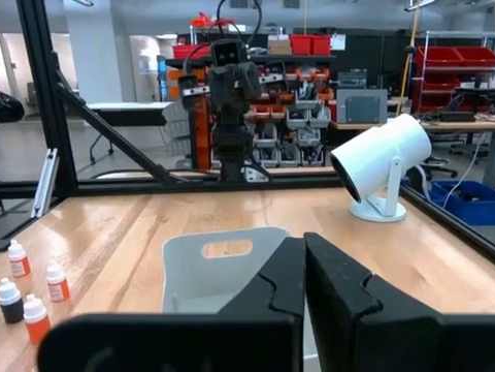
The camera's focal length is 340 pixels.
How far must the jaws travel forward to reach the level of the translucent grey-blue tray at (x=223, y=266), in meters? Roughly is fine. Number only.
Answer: 0.23
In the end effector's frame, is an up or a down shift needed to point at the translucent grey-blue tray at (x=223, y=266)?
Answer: down
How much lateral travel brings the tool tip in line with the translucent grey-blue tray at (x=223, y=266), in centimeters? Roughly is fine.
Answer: left by 7
